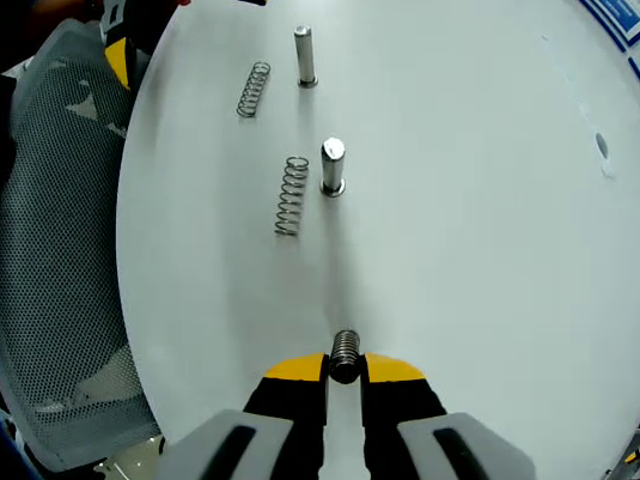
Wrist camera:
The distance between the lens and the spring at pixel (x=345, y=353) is 11.6 cm.
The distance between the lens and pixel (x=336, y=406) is 15.4 cm.
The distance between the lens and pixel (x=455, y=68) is 17.7 cm.
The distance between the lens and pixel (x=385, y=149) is 17.0 cm.
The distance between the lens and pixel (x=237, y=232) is 16.9 cm.
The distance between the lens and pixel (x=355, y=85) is 17.7 cm.
